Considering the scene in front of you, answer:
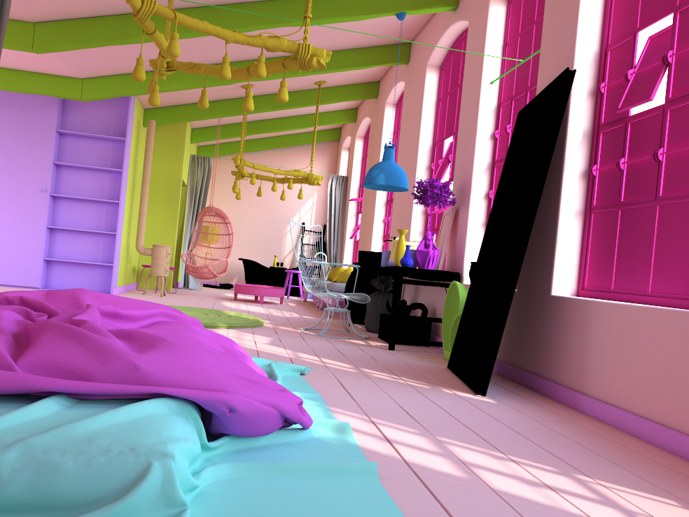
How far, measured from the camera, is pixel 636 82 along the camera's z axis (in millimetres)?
4010

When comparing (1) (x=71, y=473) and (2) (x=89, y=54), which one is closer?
(1) (x=71, y=473)

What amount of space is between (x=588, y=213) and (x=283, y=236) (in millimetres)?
11119

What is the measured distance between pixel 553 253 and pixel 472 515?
2.82 metres

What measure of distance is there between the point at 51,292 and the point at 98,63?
18.2 ft

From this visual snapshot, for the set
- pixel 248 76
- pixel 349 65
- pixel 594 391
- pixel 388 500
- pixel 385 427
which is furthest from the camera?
pixel 349 65

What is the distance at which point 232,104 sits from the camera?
10.7 m

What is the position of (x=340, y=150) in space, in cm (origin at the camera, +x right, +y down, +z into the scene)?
(-9, -259, 1491)

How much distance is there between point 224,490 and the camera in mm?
1982

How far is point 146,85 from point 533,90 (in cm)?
536

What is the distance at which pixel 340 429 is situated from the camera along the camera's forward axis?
9.24ft

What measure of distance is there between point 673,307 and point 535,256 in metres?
1.33

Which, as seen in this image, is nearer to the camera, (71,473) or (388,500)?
(71,473)

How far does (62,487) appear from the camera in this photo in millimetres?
1625

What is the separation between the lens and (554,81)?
4.32m

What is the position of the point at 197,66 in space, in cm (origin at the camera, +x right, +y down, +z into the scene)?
(-134, -174, 565)

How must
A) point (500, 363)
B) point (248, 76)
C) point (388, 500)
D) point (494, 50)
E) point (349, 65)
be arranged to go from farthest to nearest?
point (349, 65), point (494, 50), point (248, 76), point (500, 363), point (388, 500)

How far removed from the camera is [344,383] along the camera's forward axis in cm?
404

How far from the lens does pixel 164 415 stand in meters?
2.04

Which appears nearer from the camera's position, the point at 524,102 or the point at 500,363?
the point at 500,363

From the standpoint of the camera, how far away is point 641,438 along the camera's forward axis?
129 inches

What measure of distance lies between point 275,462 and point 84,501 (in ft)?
2.35

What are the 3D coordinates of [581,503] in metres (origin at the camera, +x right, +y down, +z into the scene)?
(0.84, 0.87, 2.20)
